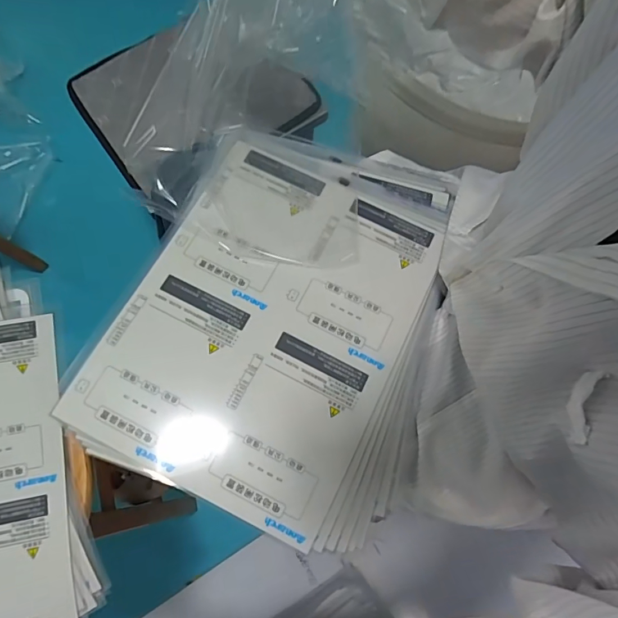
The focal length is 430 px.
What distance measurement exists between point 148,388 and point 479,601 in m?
0.913

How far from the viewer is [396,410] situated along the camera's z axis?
17.24 inches

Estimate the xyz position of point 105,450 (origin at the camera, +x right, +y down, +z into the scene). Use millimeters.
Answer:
(-191, 134, 386)

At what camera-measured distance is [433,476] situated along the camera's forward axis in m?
0.435

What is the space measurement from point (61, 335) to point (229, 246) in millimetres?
215

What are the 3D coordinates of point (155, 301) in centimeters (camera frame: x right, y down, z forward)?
(-16.2, -0.7, 44.6)

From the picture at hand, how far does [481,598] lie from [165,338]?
928 mm

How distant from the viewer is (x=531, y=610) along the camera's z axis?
0.241 m

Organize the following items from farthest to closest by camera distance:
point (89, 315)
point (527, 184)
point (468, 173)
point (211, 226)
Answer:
point (89, 315), point (468, 173), point (211, 226), point (527, 184)

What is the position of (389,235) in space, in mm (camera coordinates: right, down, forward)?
(90, -81, 506)

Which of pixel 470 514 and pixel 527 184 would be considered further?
pixel 470 514

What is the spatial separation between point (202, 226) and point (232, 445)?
0.242 meters

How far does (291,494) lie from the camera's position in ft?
1.294

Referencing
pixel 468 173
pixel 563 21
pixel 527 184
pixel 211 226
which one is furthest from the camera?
pixel 468 173

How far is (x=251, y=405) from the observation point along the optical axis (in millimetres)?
417

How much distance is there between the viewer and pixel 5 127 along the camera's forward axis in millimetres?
1209

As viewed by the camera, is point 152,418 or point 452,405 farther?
point 452,405

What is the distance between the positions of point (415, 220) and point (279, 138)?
7.42 inches

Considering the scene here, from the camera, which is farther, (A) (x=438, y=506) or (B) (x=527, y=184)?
(A) (x=438, y=506)

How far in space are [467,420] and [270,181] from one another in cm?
33.7

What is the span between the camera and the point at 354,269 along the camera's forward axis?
0.486m

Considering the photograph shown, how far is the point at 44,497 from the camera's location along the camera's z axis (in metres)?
0.403

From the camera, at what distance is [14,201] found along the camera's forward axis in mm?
1153
